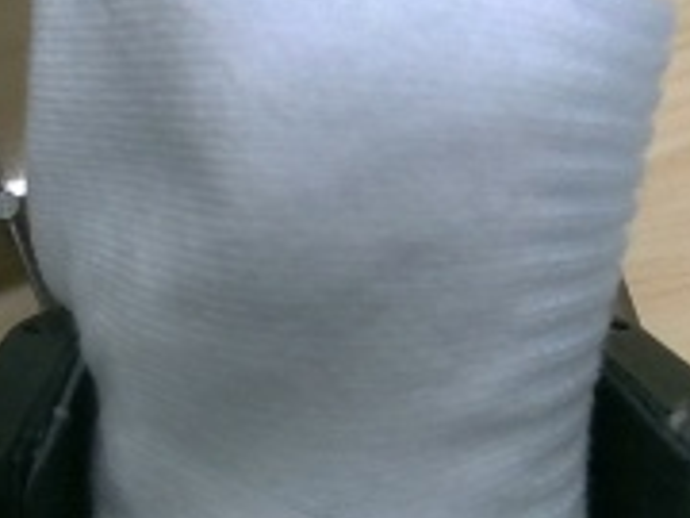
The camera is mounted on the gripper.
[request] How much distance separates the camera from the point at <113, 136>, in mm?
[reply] About 74 mm.
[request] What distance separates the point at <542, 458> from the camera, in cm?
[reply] About 7.8 cm.
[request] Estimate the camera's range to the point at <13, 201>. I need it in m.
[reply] About 0.115 m.
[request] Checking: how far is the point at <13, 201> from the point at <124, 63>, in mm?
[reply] About 52 mm.
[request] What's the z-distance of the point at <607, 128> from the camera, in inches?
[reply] About 3.0 in.
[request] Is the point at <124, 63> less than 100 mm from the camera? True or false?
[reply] True.
